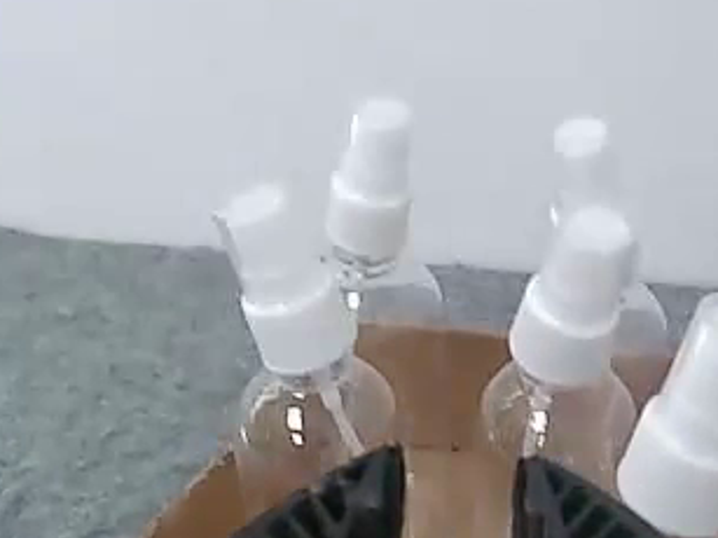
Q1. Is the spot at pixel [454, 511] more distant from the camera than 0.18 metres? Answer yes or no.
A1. Yes

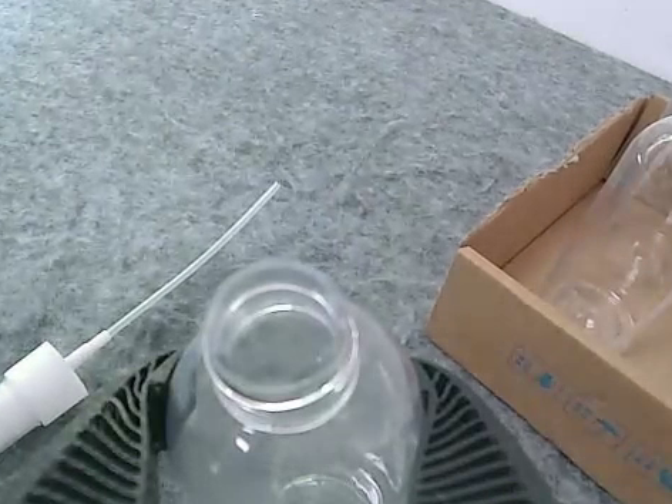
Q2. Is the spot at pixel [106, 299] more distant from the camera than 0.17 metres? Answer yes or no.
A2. Yes

